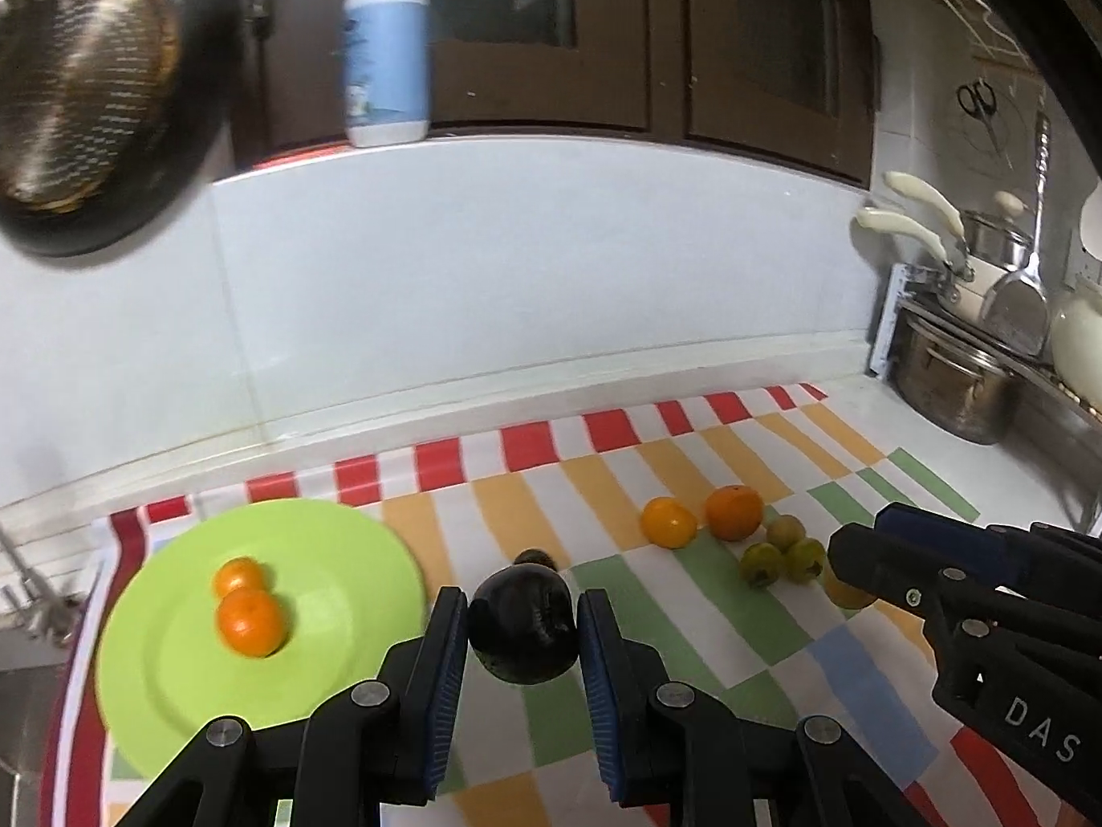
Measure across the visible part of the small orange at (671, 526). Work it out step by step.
Actual span ≈ 3.7 cm
Opposite edges: (645, 506), (690, 541)
Apparent span = √((690 − 645)² + (541 − 506)²) = 57 px
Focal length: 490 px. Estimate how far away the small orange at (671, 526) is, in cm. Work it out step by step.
Distance = focal length × actual span ÷ apparent span = 490 × 3.7 ÷ 57 = 31.8 cm
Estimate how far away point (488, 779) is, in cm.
19.5
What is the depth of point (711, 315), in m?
0.43
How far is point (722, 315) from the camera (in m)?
0.44
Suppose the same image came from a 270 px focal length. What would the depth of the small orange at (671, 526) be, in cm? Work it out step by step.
Distance = focal length × actual span ÷ apparent span = 270 × 3.7 ÷ 57 = 17.5 cm
